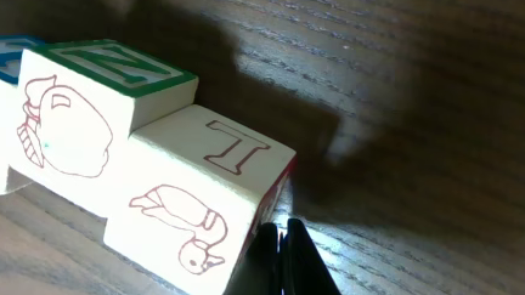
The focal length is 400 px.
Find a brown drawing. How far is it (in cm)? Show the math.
Pixel: (169, 203)
Endpoints: (155, 188), (222, 264)
Apparent size = sqrt((222 - 155)^2 + (264 - 188)^2) = 101 px
Real size ≈ 2.0 cm
Depth = focal length * real size / apparent size = 400 * 2.0 / 101 = 7.9 cm
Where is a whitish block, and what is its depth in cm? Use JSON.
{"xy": [207, 168], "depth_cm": 7.8}
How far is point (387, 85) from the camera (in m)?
0.090
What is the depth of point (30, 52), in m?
0.082
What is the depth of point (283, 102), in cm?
9.9
